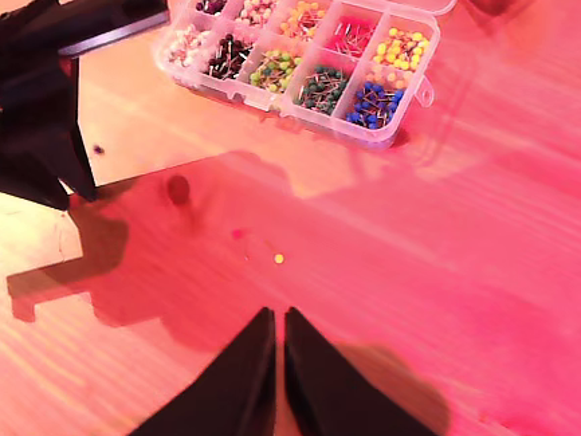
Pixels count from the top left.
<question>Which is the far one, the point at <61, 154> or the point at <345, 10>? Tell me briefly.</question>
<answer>Looks like the point at <345, 10>.</answer>
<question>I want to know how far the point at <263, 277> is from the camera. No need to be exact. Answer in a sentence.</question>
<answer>It's 261 mm away.</answer>
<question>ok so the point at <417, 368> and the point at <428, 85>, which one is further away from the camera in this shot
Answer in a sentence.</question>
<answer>The point at <428, 85>, it's more distant.</answer>
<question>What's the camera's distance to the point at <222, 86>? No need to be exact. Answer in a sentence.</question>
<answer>The depth is 281 mm.</answer>
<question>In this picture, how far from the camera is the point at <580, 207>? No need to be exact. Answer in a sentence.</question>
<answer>Its depth is about 245 mm.</answer>
